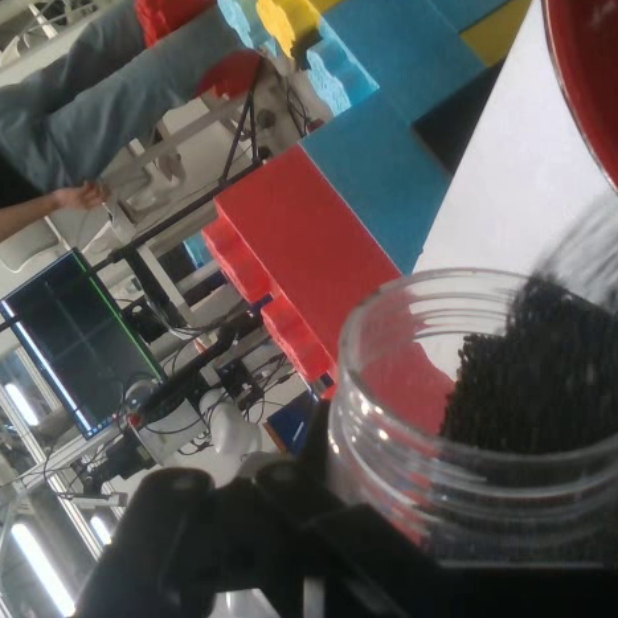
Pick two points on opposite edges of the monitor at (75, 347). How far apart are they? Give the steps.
Actual size ≈ 27.3 cm
Edge pixels: (42, 371), (122, 315)
Size in pixels = sqrt((122 - 42)^2 + (371 - 315)^2) = 98 px
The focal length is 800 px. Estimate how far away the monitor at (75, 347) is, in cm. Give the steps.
Depth = focal length * actual size / size in pixels = 800 * 27.3 / 98 = 222.9 cm
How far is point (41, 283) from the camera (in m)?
2.34
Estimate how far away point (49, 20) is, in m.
3.57
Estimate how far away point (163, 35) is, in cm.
204.9
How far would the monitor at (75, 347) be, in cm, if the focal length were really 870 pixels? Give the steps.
Depth = focal length * actual size / size in pixels = 870 * 27.3 / 98 = 242.4 cm
